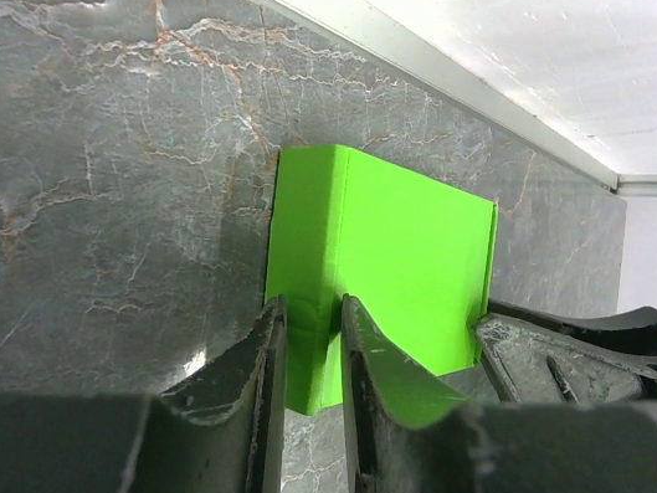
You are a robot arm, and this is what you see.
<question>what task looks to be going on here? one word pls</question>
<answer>Grasping</answer>
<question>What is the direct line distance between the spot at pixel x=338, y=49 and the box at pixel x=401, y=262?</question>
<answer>The direct distance between the spot at pixel x=338, y=49 and the box at pixel x=401, y=262 works out to 8.0 cm.</answer>
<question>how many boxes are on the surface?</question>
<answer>There is one box.</answer>
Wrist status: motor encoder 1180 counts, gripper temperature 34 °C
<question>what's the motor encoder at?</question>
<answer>1180 counts</answer>
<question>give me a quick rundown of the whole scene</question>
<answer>A plain bright green box sits on a dark grey marbled surface with pale and rusty veins. Dark gripper fingers reach in from the bottom edge over the box, and another dark grey jaw-like part is at its right side. A white panel with a pale edge strip runs across the top right corner.</answer>
